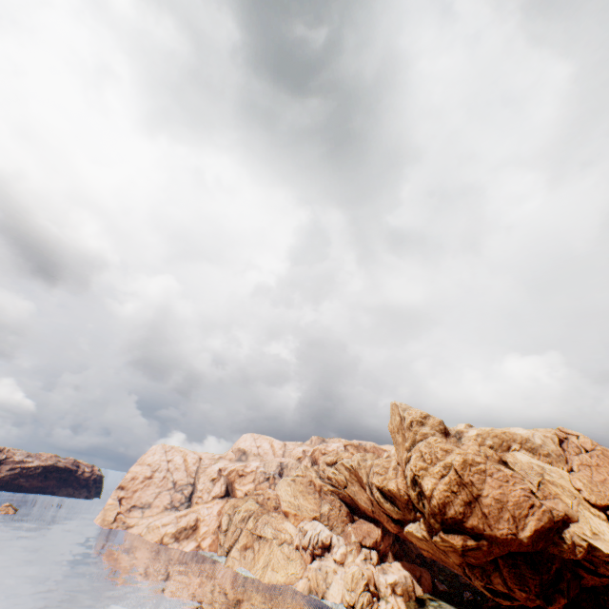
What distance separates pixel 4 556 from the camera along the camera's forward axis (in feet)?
205

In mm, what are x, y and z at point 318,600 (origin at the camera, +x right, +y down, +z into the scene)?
(3231, 69418, 71312)

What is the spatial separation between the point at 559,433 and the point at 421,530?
38812mm

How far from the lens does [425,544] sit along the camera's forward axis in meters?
71.2

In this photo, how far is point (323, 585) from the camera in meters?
73.9

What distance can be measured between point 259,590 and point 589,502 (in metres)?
70.5

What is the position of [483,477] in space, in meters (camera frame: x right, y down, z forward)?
(32.07, 30.88, 54.44)

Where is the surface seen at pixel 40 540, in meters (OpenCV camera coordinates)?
(-65.53, 58.68, 75.56)

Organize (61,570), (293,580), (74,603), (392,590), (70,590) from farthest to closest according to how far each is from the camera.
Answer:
1. (293,580)
2. (392,590)
3. (61,570)
4. (70,590)
5. (74,603)

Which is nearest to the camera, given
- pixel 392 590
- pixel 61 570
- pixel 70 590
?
pixel 70 590

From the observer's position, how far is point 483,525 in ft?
169

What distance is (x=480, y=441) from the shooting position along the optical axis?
66.9 m

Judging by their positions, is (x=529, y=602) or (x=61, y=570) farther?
(x=61, y=570)

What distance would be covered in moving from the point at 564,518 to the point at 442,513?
785 inches

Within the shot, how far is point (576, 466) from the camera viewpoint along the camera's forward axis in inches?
2339

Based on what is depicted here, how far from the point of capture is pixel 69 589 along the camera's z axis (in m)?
54.1

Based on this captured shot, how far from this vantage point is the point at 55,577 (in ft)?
190

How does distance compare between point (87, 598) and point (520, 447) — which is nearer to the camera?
point (87, 598)

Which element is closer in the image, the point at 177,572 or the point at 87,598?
the point at 87,598

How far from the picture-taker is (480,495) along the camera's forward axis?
5284 centimetres

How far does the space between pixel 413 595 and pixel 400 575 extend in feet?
14.1

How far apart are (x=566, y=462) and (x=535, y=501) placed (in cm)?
2185

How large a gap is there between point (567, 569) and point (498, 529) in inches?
644
